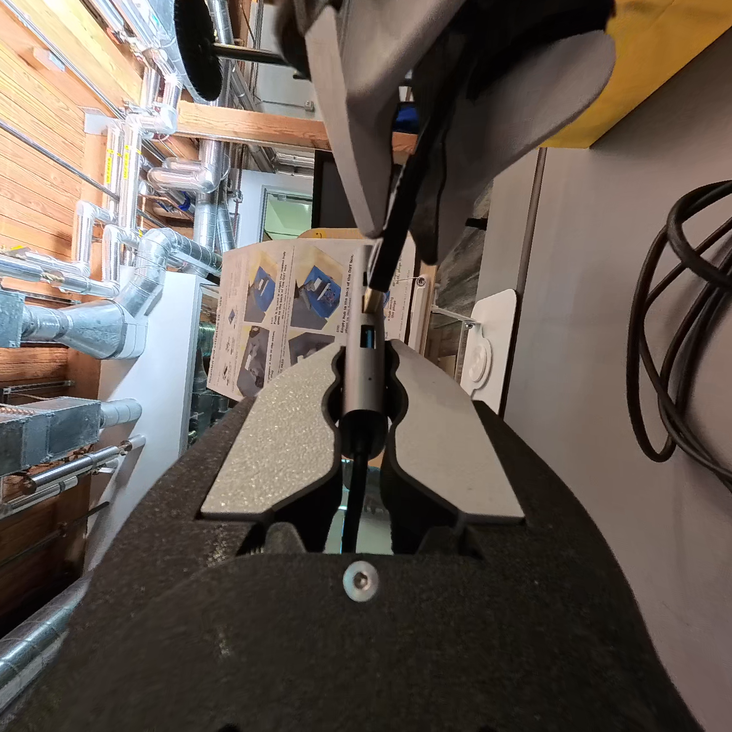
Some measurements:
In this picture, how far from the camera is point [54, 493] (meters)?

about 2.17 meters

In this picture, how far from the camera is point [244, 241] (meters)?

about 3.95 meters

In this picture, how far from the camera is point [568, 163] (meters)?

about 0.35 meters

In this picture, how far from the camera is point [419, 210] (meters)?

about 0.11 meters

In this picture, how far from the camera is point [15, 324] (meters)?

about 1.69 meters

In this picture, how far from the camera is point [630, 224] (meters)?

about 0.25 meters

